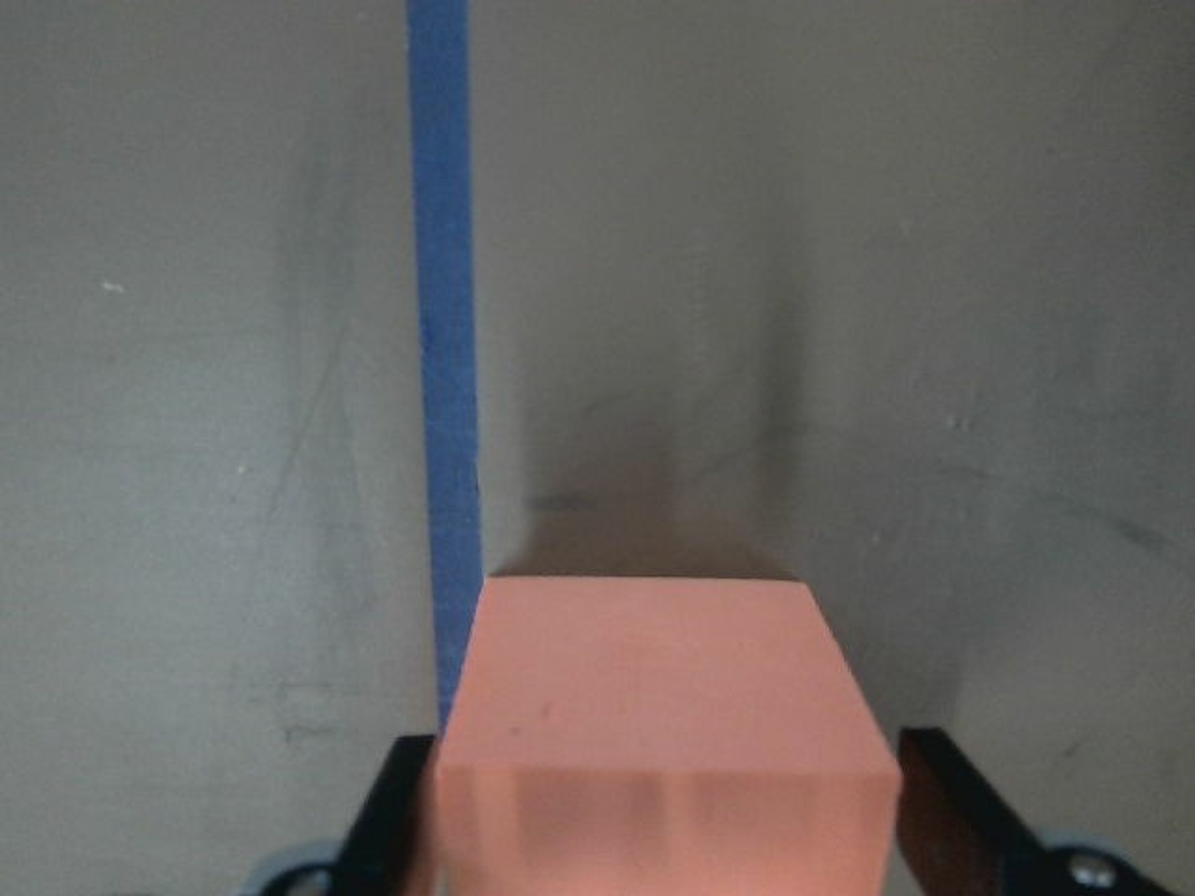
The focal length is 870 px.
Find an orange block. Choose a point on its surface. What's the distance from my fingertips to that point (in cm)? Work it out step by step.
Where the fingertips would meet: pixel (665, 763), depth ≈ 16.0 cm
Orange block: pixel (658, 736), depth ≈ 11.7 cm
Ahead = object depth - fingertip depth = 11.7 - 16.0 = -4.3 cm
Right of the fingertips ≈ -0.4 cm
Down from the fingertips ≈ -1.9 cm
Total distance = √(ahead² + right² + down²) = √((-4.3)² + (-0.4)² + (-1.9)²) = 4.7 cm
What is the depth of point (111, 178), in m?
0.152
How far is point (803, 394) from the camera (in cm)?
16.0
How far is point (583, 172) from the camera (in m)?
0.150
